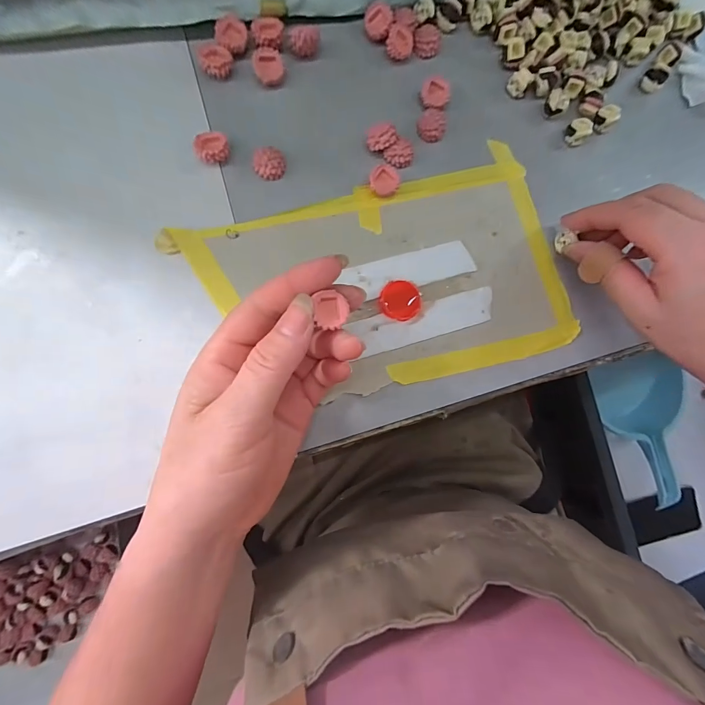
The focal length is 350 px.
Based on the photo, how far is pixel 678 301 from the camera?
0.19m

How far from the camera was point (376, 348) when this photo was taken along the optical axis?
8.87 inches

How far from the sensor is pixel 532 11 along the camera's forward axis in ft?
0.82

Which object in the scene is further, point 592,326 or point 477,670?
point 592,326

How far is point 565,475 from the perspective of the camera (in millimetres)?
544

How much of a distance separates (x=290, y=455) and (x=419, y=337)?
0.359 ft

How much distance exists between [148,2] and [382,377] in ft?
0.89

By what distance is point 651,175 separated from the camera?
0.893 ft

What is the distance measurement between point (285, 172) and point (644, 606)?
311mm

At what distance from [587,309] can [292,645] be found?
278mm

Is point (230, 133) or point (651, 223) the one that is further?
point (230, 133)

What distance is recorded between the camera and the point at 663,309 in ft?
0.64

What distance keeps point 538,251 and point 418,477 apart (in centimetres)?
22.0

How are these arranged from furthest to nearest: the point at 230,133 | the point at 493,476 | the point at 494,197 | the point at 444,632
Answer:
the point at 493,476 > the point at 494,197 > the point at 230,133 > the point at 444,632

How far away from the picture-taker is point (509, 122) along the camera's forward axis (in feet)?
0.85

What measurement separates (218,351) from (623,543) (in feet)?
1.86

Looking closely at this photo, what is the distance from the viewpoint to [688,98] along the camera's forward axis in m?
0.28

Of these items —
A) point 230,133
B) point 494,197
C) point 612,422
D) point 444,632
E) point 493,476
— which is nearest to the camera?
point 444,632

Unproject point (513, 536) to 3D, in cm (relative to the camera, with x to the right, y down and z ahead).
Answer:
(9.0, 10.4, 19.6)

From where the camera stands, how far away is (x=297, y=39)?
224 millimetres

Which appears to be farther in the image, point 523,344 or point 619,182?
point 619,182

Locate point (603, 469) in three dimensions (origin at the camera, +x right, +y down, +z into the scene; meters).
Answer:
(0.331, 0.155, 0.458)

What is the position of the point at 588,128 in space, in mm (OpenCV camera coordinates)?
(171, -163, 252)
